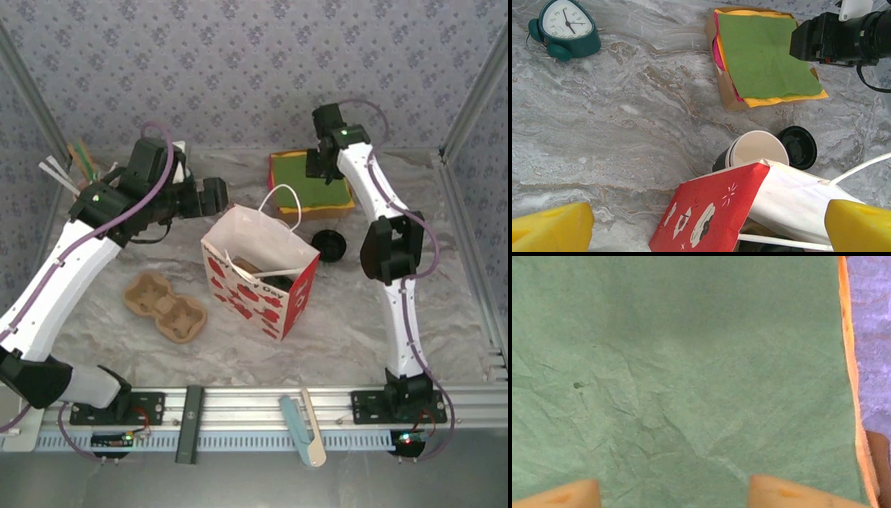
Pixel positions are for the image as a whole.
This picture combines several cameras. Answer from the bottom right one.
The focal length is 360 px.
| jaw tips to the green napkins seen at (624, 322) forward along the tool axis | 8 cm. |
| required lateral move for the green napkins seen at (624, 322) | Left. |
